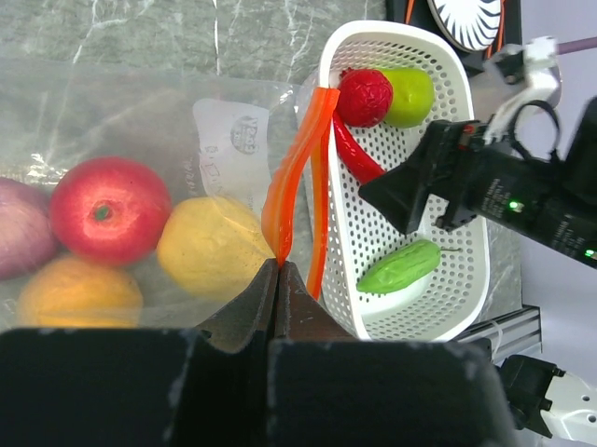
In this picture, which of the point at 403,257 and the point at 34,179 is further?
the point at 403,257

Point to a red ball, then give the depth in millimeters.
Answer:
(107,212), 244 millimeters

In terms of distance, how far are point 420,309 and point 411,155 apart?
0.860 feet

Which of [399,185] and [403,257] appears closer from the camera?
[399,185]

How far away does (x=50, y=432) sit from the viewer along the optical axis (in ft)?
0.092

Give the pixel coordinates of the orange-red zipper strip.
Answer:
[298, 168]

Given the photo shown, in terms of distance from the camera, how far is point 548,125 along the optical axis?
2.237ft

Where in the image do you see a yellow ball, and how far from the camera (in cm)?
(215, 251), 25.0 cm

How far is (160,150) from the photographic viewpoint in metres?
0.338

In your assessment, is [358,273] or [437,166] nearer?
[437,166]

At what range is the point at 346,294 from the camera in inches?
14.55

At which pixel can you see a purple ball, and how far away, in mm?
(18, 228), 262 mm

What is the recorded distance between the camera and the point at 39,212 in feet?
0.878

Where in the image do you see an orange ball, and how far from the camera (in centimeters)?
(75, 293), 24.0 centimeters

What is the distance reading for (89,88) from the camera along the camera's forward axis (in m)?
0.306

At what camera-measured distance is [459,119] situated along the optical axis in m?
0.468

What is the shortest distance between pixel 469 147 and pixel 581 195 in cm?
8.1

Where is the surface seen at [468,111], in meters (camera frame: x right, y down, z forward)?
(0.217, -0.145, 0.458)

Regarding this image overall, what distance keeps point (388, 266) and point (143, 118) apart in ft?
1.026

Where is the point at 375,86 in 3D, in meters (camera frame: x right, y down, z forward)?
(0.086, -0.153, 0.398)

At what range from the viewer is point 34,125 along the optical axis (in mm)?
286

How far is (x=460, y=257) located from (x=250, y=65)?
0.365m
